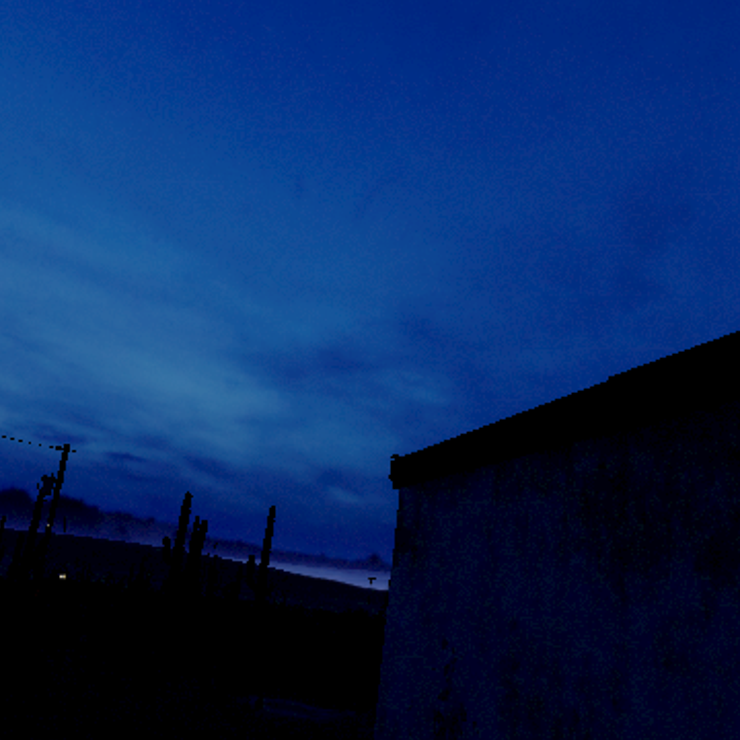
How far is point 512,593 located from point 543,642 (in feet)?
1.42

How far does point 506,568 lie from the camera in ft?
13.4

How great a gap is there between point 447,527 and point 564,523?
1.46 meters

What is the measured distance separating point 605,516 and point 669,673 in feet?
2.78

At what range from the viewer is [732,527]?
2641 millimetres

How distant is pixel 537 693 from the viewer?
3495 millimetres

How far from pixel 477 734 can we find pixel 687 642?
1824 millimetres

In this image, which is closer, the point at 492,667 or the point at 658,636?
the point at 658,636

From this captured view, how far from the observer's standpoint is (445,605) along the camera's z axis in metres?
4.72

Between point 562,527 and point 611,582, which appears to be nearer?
point 611,582

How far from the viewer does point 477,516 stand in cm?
459

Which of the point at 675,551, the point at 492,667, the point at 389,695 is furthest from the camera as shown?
the point at 389,695

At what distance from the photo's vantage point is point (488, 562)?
431cm

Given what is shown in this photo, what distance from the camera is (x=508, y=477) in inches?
171

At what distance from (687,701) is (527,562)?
1.37 meters

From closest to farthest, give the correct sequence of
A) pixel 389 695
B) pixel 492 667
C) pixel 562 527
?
pixel 562 527 → pixel 492 667 → pixel 389 695

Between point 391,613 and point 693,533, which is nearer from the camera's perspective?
point 693,533

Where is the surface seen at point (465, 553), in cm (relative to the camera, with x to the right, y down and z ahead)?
(72, 136, 462)

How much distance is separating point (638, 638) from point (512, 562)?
3.80 ft

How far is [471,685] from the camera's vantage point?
4125mm

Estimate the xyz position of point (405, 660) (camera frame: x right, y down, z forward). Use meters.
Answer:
(0.33, 2.40, 5.10)

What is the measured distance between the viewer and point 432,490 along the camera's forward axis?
5.39 meters
